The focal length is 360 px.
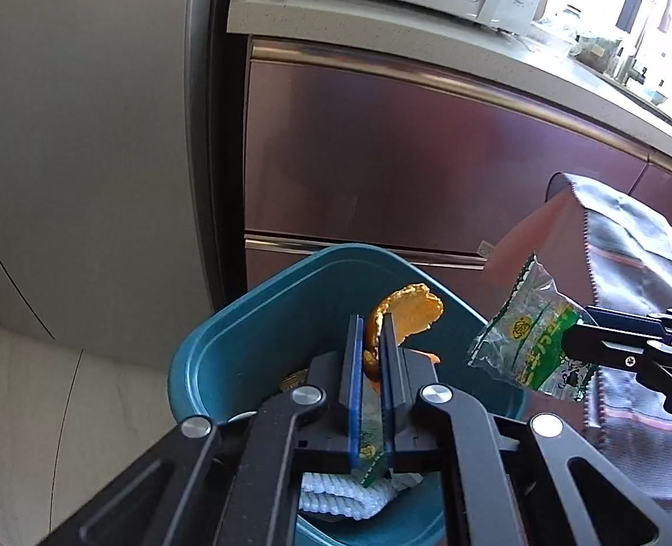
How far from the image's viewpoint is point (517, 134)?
444mm

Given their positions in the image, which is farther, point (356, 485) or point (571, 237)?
point (571, 237)

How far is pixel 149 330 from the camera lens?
0.663 m

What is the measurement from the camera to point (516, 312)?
15.8 centimetres

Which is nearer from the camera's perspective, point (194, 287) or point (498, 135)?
point (498, 135)

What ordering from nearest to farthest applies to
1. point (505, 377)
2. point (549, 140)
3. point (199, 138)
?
point (505, 377)
point (199, 138)
point (549, 140)

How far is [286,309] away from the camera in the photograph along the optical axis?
10.77 inches

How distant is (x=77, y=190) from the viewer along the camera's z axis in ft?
1.306

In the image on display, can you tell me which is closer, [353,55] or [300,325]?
[300,325]

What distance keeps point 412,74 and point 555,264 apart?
0.283 metres

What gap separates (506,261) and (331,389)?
433 millimetres

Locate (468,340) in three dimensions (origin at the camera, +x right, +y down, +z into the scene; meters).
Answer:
(0.101, 0.054, 0.261)

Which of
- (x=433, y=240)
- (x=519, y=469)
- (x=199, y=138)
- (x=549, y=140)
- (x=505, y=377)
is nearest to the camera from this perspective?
(x=519, y=469)

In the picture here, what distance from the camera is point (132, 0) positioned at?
8.95 inches

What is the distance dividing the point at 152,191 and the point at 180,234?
0.078 metres

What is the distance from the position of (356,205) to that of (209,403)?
410 mm

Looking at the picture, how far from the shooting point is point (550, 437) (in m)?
0.061

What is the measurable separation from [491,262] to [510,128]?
0.200 m

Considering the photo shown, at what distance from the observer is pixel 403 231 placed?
598 millimetres

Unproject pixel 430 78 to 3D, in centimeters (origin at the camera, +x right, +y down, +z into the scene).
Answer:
(11.6, -24.3, 38.9)

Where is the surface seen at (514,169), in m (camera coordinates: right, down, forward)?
(0.279, -0.158, 0.493)

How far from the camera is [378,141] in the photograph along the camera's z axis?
1.520 feet

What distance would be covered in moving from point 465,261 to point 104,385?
0.914 meters
